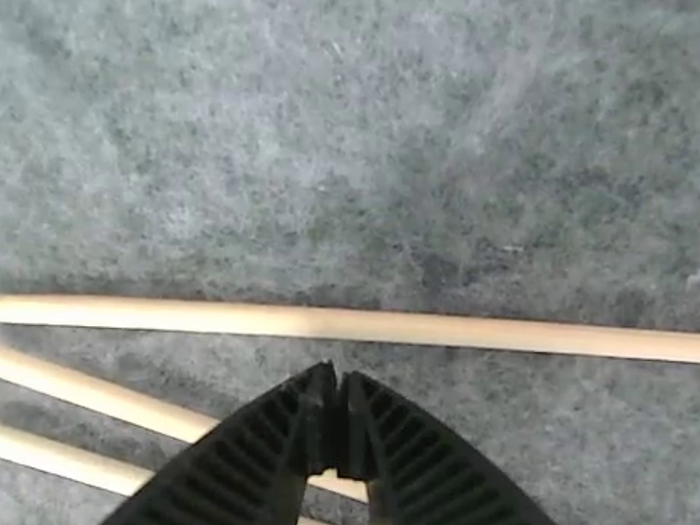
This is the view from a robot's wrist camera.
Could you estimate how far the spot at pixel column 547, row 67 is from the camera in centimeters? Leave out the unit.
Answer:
12.1
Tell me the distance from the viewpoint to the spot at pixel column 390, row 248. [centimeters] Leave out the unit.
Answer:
12.7
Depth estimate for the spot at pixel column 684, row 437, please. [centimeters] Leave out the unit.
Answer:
13.3
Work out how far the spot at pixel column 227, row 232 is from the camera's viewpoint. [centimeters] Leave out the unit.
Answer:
12.8
